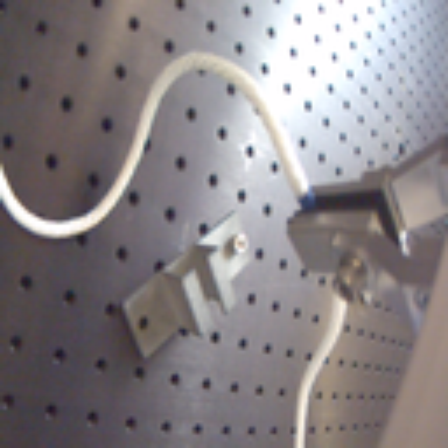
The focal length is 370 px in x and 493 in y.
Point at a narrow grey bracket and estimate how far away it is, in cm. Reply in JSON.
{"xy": [176, 299], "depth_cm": 20.6}
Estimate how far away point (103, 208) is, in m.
0.18
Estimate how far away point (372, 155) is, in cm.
34.5
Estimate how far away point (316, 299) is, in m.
0.30
